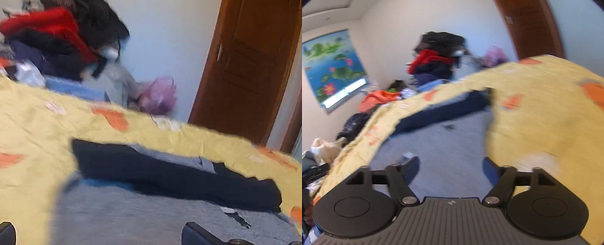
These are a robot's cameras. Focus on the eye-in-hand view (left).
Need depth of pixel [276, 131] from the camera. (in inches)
about 105.9 inches
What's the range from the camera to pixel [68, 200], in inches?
about 13.2 inches
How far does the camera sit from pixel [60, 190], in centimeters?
about 34.5 centimeters
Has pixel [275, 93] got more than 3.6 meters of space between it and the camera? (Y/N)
N
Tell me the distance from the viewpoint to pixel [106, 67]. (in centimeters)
about 204.6 centimeters
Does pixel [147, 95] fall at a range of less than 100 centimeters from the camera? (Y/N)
N
